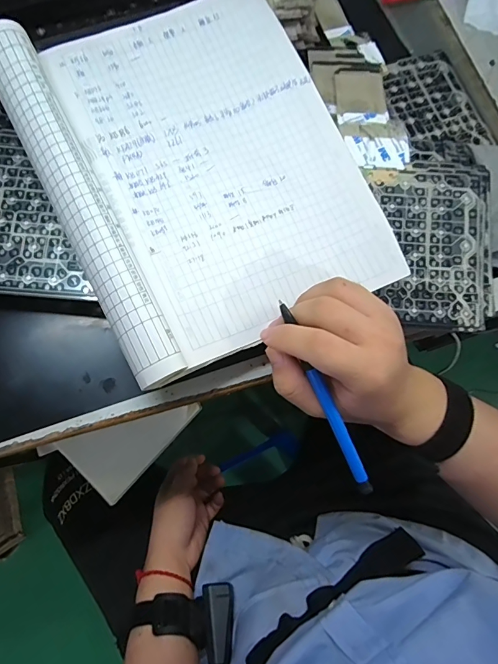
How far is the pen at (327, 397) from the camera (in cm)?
26.1
